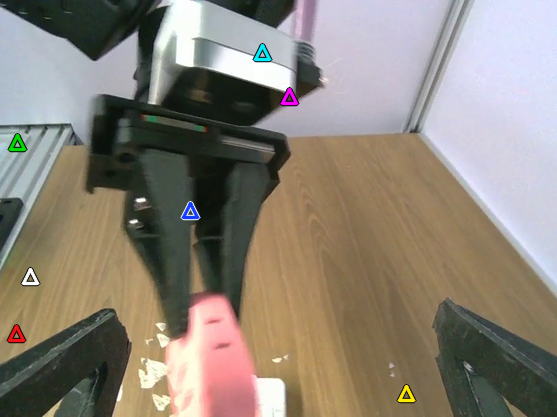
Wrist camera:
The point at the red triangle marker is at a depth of 363mm.
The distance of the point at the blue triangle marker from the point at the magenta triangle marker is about 66mm.
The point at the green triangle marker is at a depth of 609mm.
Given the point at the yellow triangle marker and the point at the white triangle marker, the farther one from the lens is the point at the white triangle marker.
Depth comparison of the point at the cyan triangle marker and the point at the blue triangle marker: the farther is the point at the blue triangle marker.
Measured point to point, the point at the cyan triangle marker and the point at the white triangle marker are 445mm apart.
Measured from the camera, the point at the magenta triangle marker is 124mm away.
